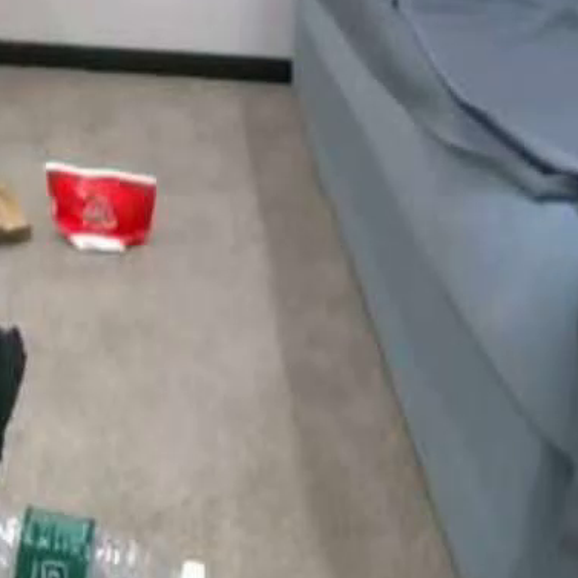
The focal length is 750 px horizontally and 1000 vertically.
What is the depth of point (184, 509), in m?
0.71
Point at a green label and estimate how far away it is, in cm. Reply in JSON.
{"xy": [54, 552], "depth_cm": 56.6}
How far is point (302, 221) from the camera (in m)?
1.25
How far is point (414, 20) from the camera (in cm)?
80.8
